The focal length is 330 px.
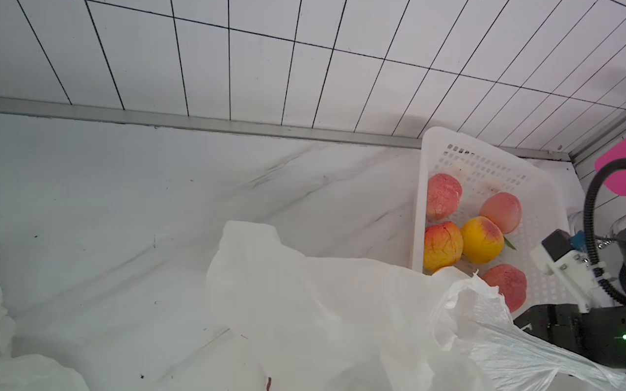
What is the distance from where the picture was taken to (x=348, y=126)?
593 mm

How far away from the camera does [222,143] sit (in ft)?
1.670

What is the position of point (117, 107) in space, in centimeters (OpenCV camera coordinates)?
(-25.7, -10.8, 52.2)

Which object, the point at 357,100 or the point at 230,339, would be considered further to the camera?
the point at 357,100

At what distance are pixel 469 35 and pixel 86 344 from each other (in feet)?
1.886

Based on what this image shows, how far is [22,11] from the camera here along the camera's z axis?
1.377 ft

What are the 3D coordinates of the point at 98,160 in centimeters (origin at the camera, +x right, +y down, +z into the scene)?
(-25.0, -3.6, 45.8)

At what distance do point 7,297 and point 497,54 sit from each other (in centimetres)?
65.6

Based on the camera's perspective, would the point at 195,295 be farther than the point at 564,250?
Yes

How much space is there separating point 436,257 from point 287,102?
31.6cm

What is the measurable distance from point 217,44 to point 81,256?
276 mm

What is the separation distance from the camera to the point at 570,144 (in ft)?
2.316

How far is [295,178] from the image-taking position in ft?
1.664

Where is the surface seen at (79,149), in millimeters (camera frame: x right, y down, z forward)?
(-269, -47, 459)

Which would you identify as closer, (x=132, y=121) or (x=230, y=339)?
(x=230, y=339)

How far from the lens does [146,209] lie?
440 mm

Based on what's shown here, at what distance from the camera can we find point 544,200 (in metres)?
0.487

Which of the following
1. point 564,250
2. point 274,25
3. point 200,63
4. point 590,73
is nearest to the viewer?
point 564,250

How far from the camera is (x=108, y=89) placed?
0.501 meters

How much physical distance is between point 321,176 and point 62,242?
1.013 ft

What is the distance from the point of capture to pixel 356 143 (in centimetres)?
58.4

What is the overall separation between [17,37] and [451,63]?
1.736ft

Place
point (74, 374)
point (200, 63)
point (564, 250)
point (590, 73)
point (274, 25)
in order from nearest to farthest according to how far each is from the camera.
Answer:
point (564, 250)
point (74, 374)
point (274, 25)
point (200, 63)
point (590, 73)
